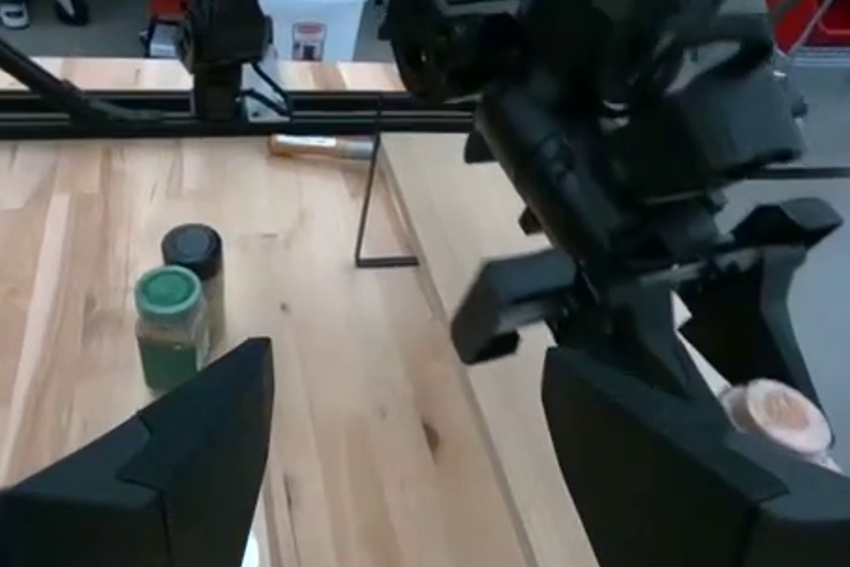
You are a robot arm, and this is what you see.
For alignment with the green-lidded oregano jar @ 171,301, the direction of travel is left.
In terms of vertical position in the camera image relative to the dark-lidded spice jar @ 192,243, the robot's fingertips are further down.
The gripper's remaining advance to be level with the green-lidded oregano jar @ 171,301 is 28 cm.
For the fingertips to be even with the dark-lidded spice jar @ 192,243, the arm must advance 33 cm.
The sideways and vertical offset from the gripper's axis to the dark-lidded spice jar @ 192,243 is 13 cm to the left and 9 cm down.
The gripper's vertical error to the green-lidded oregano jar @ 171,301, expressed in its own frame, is 11 cm down.
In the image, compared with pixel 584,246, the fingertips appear lower.
